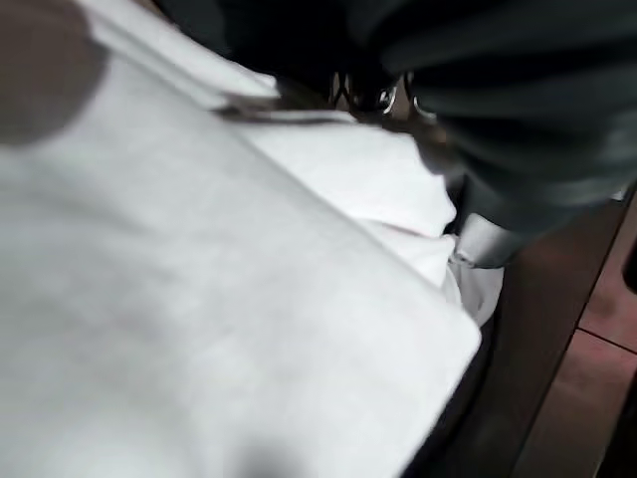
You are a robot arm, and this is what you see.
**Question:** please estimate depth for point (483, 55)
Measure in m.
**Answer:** ~0.061 m

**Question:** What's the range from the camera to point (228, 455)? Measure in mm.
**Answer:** ~56 mm

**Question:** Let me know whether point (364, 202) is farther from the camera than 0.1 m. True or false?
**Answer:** False

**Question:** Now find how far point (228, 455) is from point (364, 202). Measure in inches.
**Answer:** ~2.6 in

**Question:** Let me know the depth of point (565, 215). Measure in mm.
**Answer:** ~82 mm

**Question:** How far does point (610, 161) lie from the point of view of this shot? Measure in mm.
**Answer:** ~68 mm

